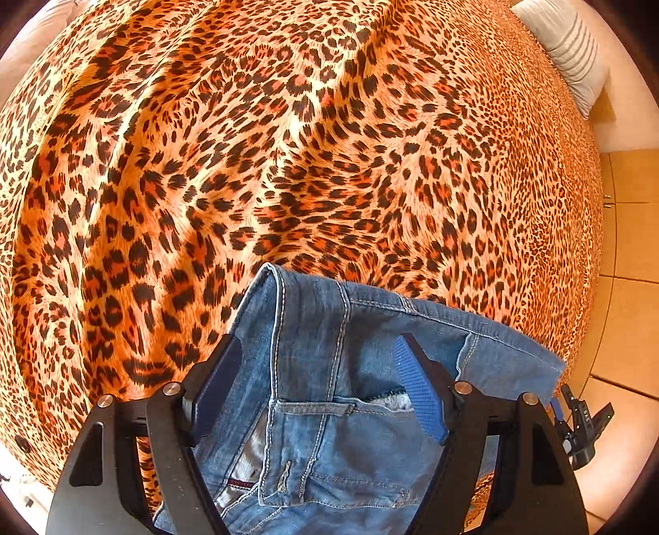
Estimate how far the leopard-print bedspread at pixel (288, 165) lies from the point at (517, 211) in the physical scene. Report lengths in centimetres.

22.2

Let me know the depth of the leopard-print bedspread at pixel (288, 165). Report lengths in centimetres.

13.3

The point at (304, 396) or the point at (517, 211), which one's closer?

point at (304, 396)

The point at (179, 396) and the point at (379, 143): which of them is farther from the lens?

point at (379, 143)

What depth would a depth sensor at the camera report for the point at (367, 275), in centimetres?

15.5

